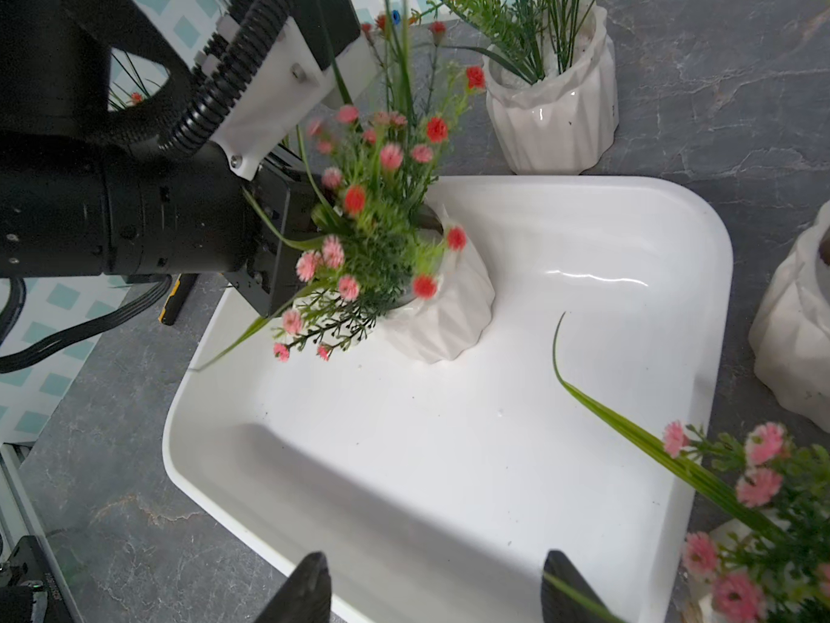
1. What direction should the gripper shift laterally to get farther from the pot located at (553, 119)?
left
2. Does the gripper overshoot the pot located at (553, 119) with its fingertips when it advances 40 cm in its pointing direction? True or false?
true
